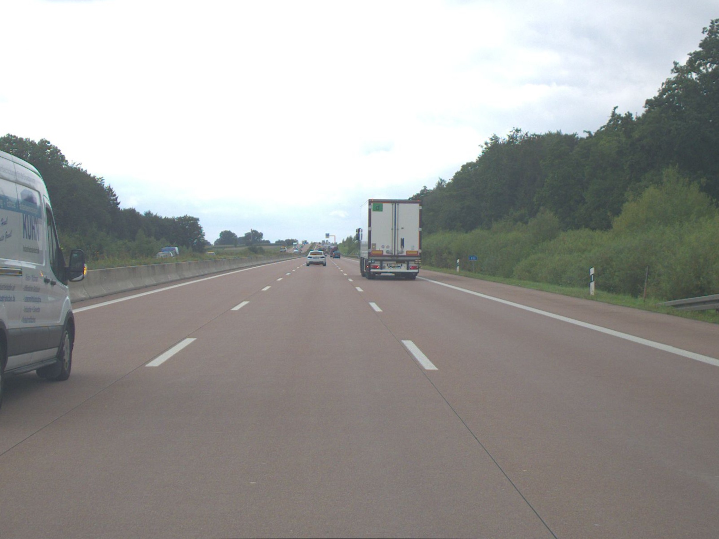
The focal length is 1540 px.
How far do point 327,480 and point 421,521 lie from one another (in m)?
1.45

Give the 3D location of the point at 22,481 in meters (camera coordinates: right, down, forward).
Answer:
(-2.20, 1.38, 10.03)

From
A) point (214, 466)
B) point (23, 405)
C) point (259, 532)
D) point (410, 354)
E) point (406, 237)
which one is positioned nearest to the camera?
point (259, 532)

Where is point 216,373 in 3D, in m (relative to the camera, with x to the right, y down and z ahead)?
(-1.73, 1.25, 18.69)

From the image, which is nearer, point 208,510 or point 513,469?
point 208,510

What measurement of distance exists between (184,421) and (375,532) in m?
5.50

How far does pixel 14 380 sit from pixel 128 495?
15.6 ft

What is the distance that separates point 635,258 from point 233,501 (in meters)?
53.1

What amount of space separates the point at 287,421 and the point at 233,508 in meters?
4.60

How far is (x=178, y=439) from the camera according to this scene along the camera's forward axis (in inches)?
482

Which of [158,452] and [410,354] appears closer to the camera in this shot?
[158,452]

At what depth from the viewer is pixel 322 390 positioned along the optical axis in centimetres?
1651

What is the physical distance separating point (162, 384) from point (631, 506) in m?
8.58

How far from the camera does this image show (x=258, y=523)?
8.65m

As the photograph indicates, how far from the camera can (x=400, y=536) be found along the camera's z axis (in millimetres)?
8262

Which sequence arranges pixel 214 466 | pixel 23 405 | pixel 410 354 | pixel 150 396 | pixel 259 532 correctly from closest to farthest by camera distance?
pixel 259 532
pixel 214 466
pixel 23 405
pixel 150 396
pixel 410 354

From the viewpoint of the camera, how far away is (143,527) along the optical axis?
27.6ft

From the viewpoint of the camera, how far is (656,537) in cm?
830

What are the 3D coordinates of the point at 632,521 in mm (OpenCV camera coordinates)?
(1564, 1433, 8849)

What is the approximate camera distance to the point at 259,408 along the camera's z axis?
14.7 meters

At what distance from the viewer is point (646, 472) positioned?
10.7m

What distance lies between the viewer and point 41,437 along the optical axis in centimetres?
1231

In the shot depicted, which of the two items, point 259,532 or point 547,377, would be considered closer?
point 259,532
